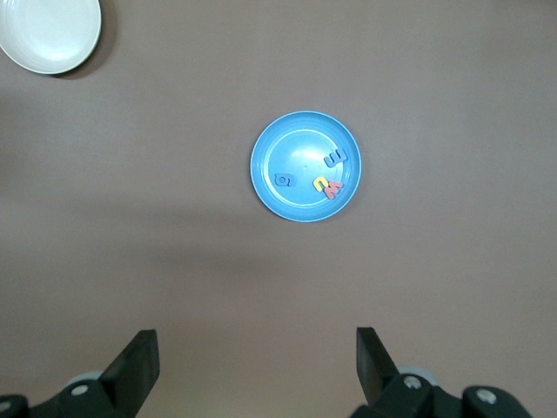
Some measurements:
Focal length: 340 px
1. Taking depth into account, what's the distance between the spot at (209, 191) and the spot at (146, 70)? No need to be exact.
248 millimeters.
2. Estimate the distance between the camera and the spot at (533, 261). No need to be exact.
628 millimeters.
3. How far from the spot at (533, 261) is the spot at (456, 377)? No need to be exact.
269 millimeters.
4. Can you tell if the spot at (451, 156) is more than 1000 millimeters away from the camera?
No.
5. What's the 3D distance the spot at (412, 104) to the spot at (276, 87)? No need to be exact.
250 millimeters.
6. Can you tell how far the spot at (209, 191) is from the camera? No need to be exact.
635 millimeters.
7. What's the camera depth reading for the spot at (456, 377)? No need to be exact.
657 millimeters.
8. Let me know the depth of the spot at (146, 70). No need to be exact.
616 millimeters.
